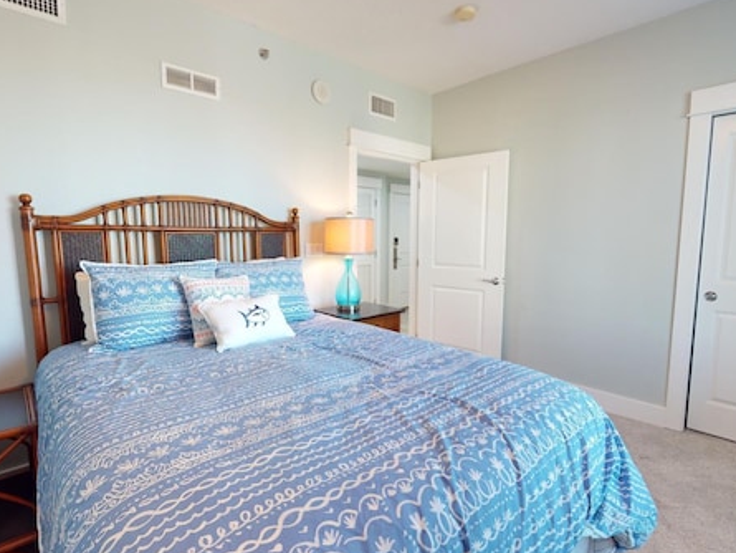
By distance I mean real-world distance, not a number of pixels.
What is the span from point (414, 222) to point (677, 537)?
9.59 ft

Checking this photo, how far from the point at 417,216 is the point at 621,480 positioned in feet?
9.42

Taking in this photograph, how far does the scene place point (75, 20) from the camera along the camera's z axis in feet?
6.59

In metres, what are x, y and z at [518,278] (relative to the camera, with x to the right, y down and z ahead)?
(1.24, 0.02, 3.37)

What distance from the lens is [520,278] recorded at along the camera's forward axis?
132 inches

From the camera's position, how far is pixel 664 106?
8.51 feet

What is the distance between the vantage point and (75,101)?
2035 mm

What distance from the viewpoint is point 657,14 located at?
98.8 inches

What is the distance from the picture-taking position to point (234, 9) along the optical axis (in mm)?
2445

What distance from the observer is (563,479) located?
3.81 feet

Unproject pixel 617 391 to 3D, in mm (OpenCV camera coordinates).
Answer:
(1776, 819, 2917)

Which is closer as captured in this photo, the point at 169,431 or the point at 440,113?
the point at 169,431

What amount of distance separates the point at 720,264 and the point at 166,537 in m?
3.10

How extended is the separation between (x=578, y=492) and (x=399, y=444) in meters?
0.61

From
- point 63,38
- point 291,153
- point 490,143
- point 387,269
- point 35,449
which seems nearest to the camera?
point 35,449

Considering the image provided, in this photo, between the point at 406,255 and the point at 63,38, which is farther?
the point at 406,255

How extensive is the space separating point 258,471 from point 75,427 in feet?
2.04

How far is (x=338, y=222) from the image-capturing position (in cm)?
294

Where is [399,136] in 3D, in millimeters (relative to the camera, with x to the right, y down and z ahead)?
(276, -1244, 3611)

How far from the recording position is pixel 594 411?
4.55ft

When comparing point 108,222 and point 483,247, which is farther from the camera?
point 483,247

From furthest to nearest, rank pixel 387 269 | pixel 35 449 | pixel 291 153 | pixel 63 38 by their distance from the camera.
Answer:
pixel 387 269
pixel 291 153
pixel 63 38
pixel 35 449

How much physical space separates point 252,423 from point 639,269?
2744 millimetres
